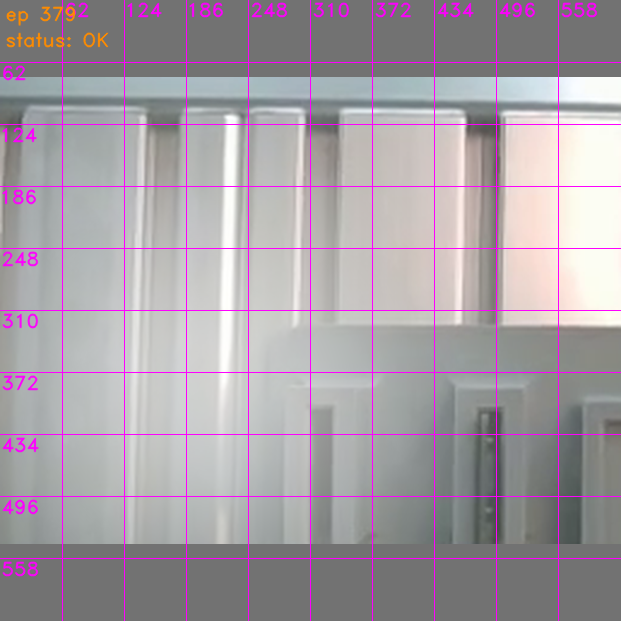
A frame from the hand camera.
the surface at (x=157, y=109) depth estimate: 25 cm
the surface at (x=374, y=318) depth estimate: 23 cm
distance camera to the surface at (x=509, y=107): 23 cm
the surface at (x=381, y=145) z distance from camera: 24 cm
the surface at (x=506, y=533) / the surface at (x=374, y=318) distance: 6 cm
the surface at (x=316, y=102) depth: 24 cm
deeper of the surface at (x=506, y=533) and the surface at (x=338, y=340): The surface at (x=338, y=340)
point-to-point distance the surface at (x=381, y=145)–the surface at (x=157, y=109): 6 cm
